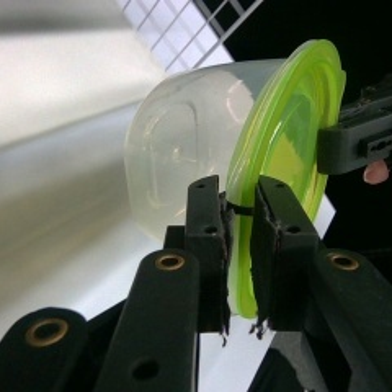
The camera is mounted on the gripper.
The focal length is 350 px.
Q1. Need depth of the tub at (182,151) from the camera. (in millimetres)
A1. 164 millimetres

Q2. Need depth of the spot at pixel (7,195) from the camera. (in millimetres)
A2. 225 millimetres

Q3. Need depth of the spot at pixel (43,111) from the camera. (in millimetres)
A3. 252 millimetres

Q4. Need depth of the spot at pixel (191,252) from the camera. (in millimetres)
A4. 78 millimetres

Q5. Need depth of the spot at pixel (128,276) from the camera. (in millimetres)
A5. 256 millimetres

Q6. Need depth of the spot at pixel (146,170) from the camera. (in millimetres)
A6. 170 millimetres

